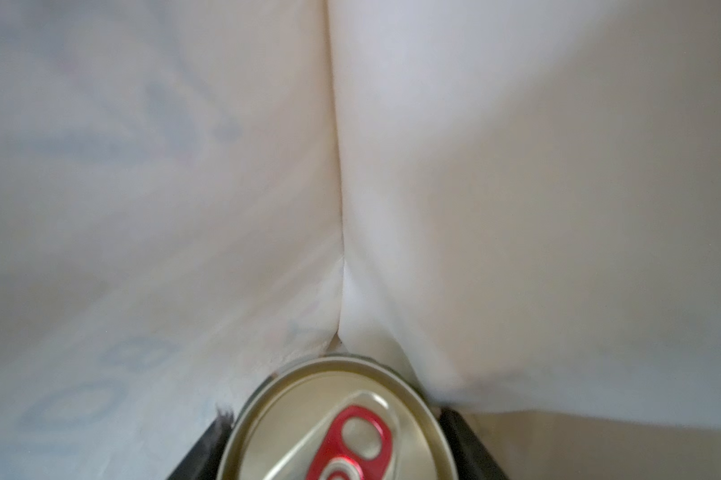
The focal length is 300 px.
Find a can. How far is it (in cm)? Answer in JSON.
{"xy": [339, 462], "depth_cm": 6.9}
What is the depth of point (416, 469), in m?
0.070
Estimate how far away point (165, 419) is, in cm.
10.4
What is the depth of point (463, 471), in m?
0.070
